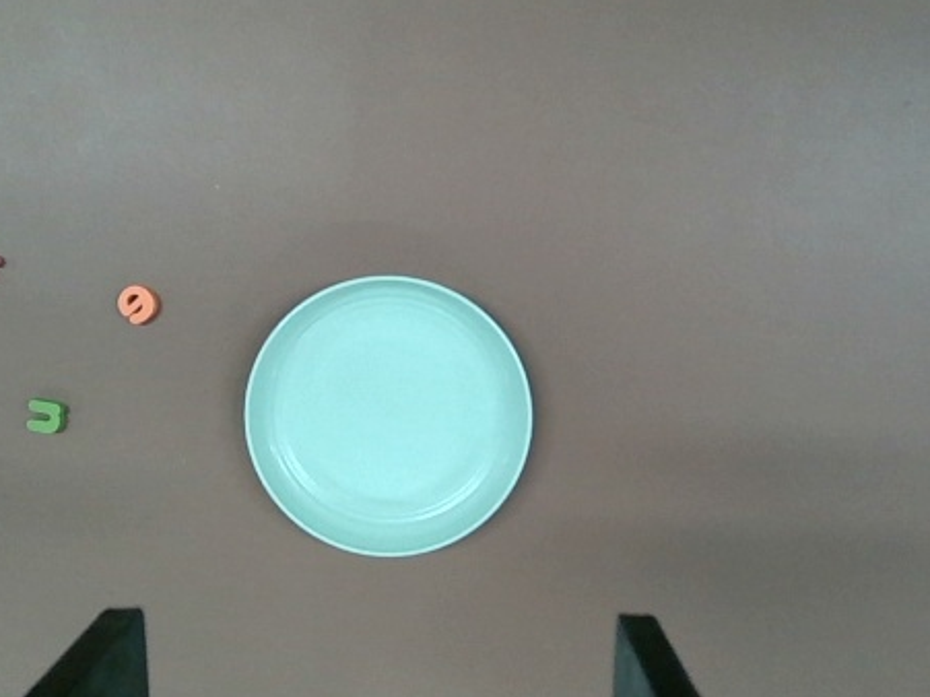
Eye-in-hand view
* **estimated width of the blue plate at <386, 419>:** 19.7 centimeters.
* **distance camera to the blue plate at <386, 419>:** 56.9 centimeters.
